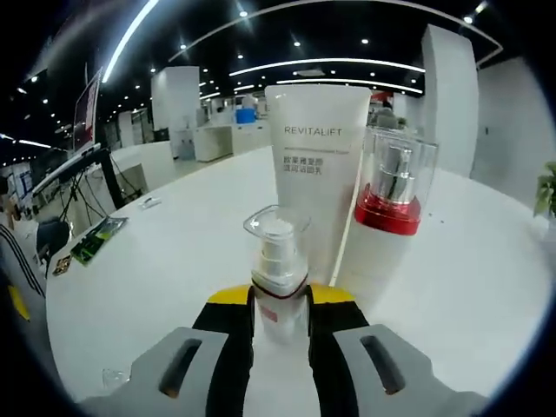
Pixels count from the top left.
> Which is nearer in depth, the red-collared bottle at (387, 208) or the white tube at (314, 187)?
the red-collared bottle
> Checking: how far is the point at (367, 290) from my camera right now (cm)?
about 10.0 centimeters
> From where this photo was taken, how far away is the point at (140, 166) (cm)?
about 141.4 centimeters
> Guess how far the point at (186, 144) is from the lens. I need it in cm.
about 372.3 centimeters
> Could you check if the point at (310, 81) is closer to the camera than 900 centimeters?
yes
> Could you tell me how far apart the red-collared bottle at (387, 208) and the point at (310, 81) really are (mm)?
about 6138 millimeters
